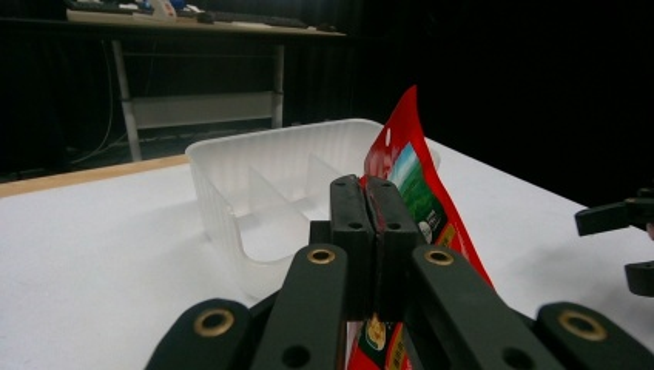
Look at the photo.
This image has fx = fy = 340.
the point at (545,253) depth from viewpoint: 14.9in.
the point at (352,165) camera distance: 17.6in.
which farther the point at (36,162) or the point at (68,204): The point at (36,162).
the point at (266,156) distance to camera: 14.6in.
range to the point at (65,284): 10.7in.
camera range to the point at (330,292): 2.4in.
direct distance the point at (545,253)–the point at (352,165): 9.8in.
